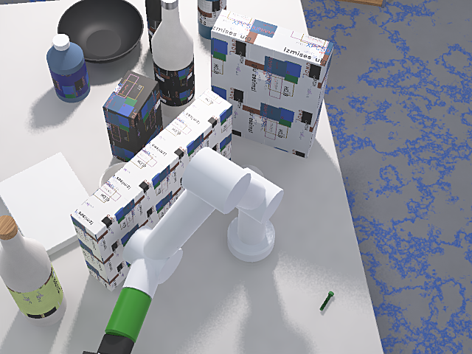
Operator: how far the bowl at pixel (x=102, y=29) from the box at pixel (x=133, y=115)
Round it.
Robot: 0.4 m
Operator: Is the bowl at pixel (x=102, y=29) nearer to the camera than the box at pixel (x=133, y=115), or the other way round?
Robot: the box
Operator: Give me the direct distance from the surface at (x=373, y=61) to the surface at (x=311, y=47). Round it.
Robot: 1.4 m
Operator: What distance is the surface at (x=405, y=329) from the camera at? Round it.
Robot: 2.1 m
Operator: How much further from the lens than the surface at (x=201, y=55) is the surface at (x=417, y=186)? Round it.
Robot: 0.7 m
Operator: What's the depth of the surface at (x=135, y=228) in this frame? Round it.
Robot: 1.3 m
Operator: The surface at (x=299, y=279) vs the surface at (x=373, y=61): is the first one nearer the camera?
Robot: yes
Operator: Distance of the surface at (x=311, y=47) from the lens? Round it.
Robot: 1.3 m
